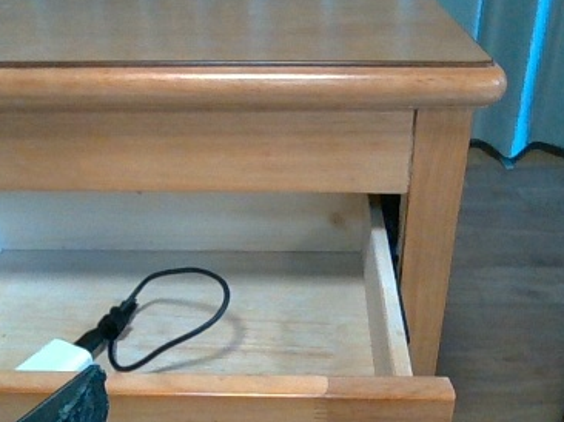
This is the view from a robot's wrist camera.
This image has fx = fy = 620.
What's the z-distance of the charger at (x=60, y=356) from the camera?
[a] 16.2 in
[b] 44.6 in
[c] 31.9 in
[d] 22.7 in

[a] 16.2 in

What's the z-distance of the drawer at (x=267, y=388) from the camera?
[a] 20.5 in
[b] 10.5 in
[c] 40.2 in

[b] 10.5 in

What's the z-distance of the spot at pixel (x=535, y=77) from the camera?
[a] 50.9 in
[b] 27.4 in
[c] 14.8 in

[a] 50.9 in

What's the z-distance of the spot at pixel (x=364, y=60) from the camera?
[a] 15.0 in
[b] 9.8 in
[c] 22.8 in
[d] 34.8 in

[a] 15.0 in

